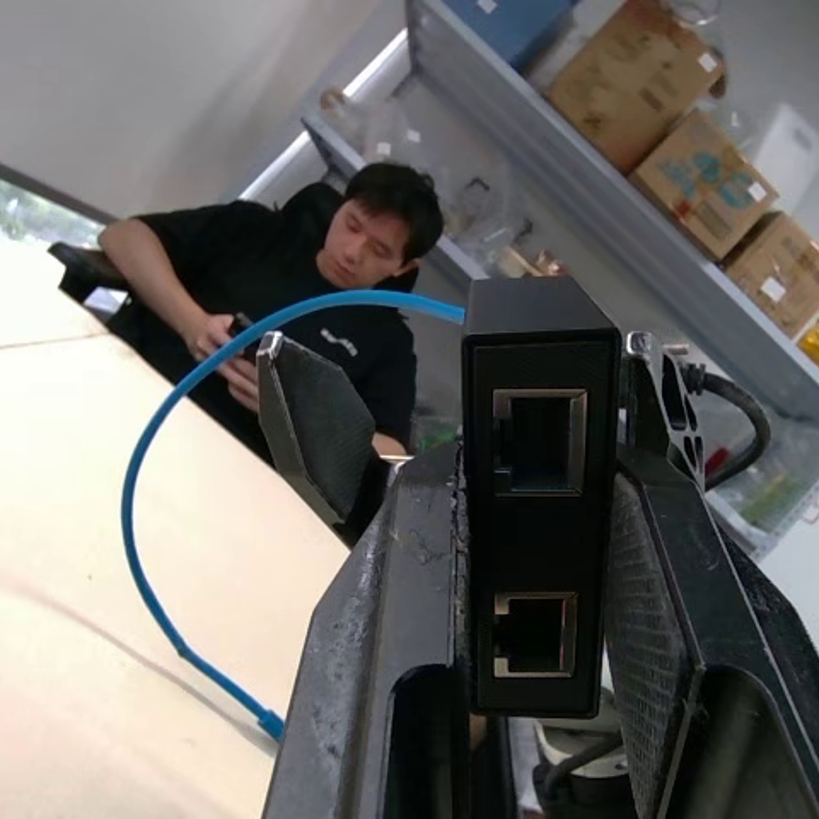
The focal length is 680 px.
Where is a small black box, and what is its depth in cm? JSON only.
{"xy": [541, 348], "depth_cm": 8.5}
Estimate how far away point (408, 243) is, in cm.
122.0
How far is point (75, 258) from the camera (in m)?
0.946
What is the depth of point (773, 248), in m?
1.476
